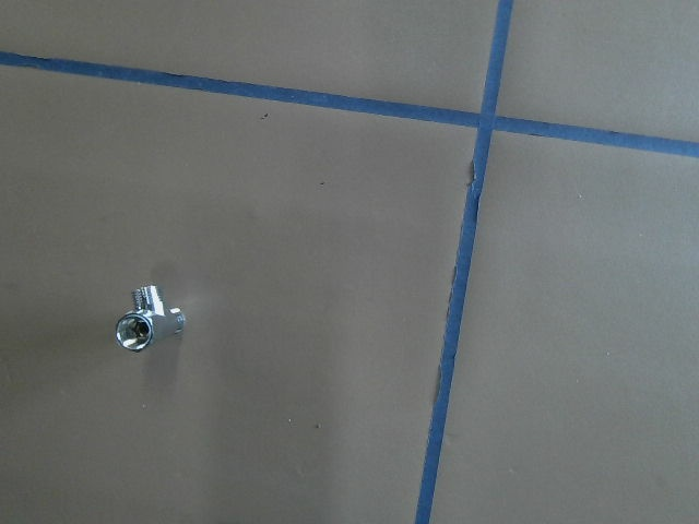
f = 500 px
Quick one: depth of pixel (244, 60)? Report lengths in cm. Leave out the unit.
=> 37.0
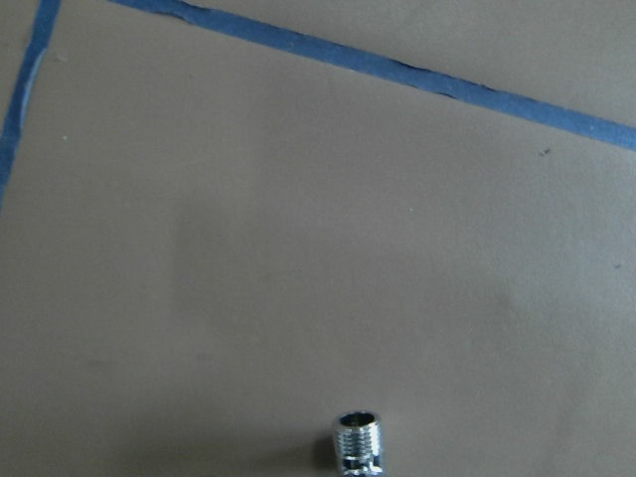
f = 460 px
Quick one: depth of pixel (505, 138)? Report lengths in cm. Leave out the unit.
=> 21.5
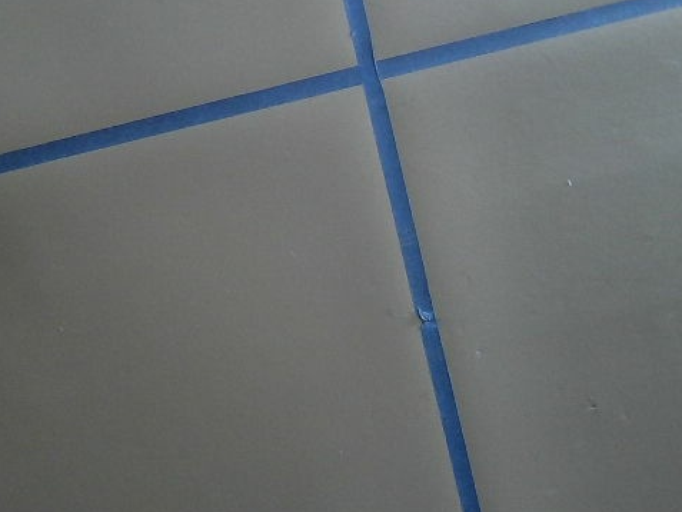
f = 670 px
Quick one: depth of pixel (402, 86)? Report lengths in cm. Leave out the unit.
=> 35.3
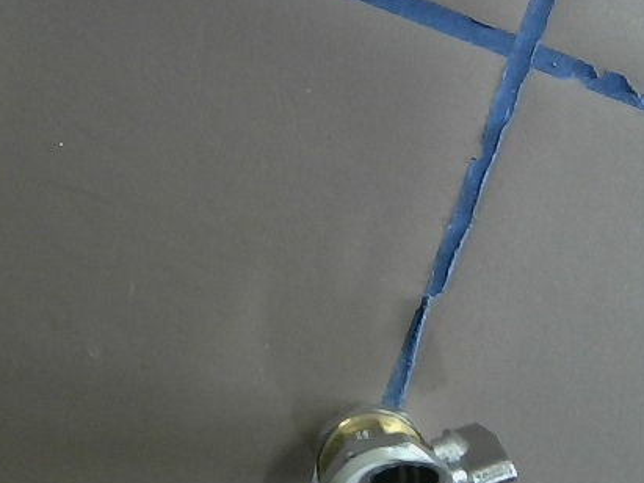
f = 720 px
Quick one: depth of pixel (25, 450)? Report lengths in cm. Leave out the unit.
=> 28.2
